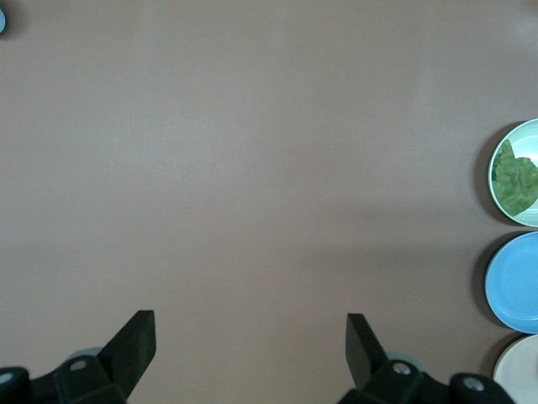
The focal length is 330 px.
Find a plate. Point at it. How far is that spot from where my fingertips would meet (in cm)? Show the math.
Where the fingertips would meet: pixel (251, 328), depth ≈ 16.4 cm
Plate: pixel (513, 269), depth ≈ 60.1 cm
Forward = object depth - fingertip depth = 60.1 - 16.4 = 43.7 cm
Right of the fingertips ≈ 46.0 cm
Down from the fingertips ≈ 5.7 cm
Total distance = √(forward² + right² + down²) = √(43.7² + 46.0² + 5.7²) = 63.7 cm
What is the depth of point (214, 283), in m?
0.628
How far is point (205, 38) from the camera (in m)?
0.595
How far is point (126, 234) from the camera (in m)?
0.625
